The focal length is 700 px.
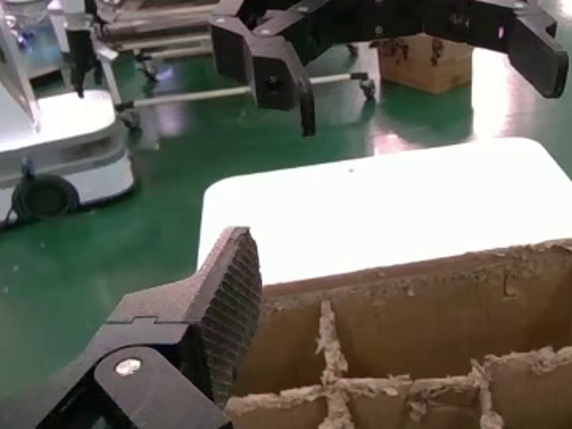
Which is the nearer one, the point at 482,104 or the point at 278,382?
the point at 278,382

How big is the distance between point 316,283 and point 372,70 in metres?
2.98

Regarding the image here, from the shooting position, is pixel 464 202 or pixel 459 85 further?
pixel 459 85

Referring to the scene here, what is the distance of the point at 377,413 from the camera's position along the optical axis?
41.0cm

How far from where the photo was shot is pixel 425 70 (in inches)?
126.11

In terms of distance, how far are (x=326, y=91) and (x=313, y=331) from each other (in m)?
2.98

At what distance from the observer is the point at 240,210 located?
1124 millimetres

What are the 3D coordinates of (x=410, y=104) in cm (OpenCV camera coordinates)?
(57.2, -50.8, 314.3)

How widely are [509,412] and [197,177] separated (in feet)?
8.20

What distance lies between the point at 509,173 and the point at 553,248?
2.133ft

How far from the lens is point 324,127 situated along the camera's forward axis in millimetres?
3055

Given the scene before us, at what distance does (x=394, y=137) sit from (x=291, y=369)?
2480 millimetres

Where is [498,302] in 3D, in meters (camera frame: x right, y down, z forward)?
(0.152, 0.064, 0.481)

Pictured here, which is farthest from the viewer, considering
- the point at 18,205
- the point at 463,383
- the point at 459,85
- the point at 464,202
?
the point at 459,85

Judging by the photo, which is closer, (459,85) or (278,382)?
(278,382)

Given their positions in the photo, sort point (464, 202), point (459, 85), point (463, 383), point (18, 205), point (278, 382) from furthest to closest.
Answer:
point (459, 85)
point (18, 205)
point (464, 202)
point (278, 382)
point (463, 383)

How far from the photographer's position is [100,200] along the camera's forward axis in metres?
2.75

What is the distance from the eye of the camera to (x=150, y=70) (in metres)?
3.75

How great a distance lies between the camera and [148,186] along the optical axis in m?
2.84

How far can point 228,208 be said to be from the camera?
113.7cm

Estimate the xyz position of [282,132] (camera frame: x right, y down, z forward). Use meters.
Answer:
(-0.006, -0.354, 3.071)

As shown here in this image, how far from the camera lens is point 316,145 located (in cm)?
293.2

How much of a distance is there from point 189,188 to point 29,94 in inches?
24.66
